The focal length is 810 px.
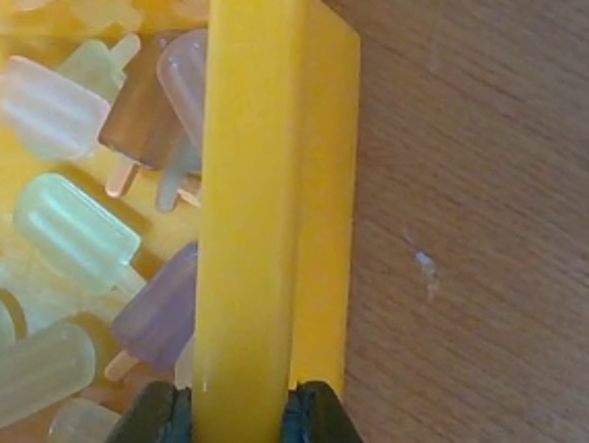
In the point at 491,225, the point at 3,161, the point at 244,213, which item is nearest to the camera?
the point at 244,213

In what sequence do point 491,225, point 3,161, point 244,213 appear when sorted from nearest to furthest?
1. point 244,213
2. point 491,225
3. point 3,161

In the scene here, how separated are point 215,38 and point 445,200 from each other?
0.084m

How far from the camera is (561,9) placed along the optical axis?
147mm

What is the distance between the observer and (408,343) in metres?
0.158

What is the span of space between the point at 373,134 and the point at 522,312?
0.138 feet

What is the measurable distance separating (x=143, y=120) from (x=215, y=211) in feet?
0.270

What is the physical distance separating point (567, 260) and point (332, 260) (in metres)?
0.042

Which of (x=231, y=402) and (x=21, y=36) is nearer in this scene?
(x=231, y=402)

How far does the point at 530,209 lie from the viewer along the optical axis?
0.150m

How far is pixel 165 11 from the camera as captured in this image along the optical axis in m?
0.137

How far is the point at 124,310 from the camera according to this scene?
16.4cm

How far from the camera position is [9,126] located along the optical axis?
17.3cm

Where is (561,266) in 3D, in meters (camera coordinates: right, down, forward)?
(0.047, 0.008, 0.149)

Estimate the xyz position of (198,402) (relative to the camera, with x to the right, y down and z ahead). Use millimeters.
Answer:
(-10, 18, 83)

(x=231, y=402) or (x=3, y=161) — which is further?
(x=3, y=161)

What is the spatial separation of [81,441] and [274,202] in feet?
0.354

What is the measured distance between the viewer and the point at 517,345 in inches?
5.99

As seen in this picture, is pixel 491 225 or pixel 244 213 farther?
pixel 491 225

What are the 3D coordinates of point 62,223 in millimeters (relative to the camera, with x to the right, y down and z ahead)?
(-50, 0, 170)

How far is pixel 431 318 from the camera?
156 mm

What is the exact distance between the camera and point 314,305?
136 millimetres

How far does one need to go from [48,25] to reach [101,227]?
43 millimetres
